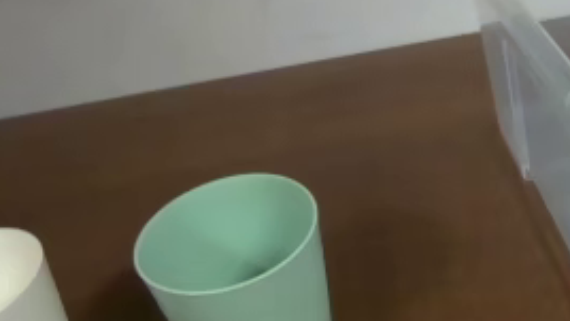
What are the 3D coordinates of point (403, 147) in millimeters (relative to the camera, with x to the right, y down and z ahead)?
(83, -9, 477)

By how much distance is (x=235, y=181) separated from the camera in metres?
0.327

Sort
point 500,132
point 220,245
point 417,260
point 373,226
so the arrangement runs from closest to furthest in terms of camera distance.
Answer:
point 220,245 < point 417,260 < point 373,226 < point 500,132

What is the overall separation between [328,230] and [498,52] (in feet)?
0.482

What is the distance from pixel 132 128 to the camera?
60.8 cm

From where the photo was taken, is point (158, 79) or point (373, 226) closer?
point (373, 226)

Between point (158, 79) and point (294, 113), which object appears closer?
point (294, 113)

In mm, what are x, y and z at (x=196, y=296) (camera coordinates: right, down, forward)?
(-31, 50, 264)

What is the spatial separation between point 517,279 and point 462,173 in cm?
10.5

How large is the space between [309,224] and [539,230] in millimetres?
142

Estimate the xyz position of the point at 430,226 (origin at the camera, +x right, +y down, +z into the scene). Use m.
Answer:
(0.086, 0.039, 0.398)

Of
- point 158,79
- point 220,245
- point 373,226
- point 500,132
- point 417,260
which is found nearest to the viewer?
point 220,245

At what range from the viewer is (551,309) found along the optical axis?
0.322 meters

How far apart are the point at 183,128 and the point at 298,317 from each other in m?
0.326

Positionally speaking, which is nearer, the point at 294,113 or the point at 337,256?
the point at 337,256

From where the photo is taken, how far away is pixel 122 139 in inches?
23.48

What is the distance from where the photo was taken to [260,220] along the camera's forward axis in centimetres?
33.4

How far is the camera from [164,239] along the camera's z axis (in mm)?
315

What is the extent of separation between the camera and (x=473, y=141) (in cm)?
46.3

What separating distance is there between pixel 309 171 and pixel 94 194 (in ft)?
0.523

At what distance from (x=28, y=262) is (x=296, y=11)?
357mm

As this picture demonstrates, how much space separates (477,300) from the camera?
340 millimetres

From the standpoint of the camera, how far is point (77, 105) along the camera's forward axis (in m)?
0.677
